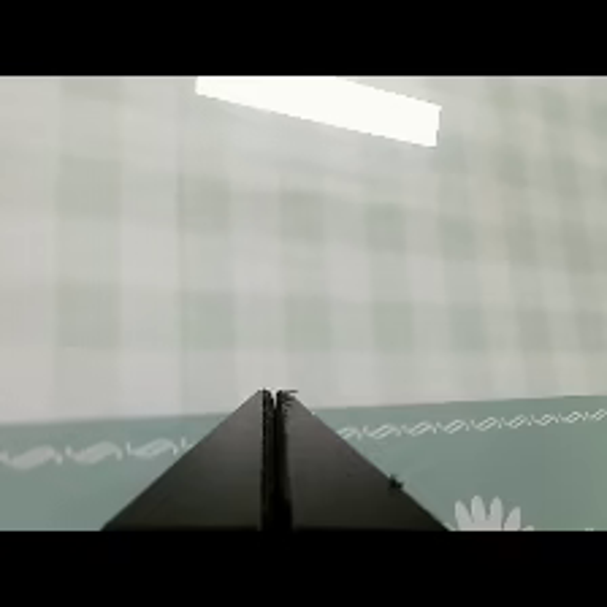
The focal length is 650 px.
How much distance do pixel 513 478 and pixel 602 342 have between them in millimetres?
164

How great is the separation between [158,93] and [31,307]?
15.8 cm

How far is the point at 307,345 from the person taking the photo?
439 mm

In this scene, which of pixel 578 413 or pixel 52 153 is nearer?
pixel 52 153

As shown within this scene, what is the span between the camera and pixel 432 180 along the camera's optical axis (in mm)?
512

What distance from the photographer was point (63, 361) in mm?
363

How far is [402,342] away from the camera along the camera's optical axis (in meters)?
0.475

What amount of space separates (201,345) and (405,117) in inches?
9.90

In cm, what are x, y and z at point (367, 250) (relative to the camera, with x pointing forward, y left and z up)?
(47.2, -6.1, 4.6)

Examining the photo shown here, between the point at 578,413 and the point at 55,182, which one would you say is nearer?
the point at 55,182

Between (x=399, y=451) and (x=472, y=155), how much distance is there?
0.253m

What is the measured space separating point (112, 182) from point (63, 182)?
28 mm

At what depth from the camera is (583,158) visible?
2.011 feet

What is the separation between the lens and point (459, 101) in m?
0.547

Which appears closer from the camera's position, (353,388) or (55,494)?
(55,494)

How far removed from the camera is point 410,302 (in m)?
0.484

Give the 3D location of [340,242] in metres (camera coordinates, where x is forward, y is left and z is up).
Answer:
(0.461, -0.040, 0.051)

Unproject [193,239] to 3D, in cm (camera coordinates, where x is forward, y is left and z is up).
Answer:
(40.9, 5.6, 4.7)

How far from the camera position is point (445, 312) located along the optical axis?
0.499 meters

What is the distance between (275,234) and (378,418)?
5.78 inches

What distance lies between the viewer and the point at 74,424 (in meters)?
0.362
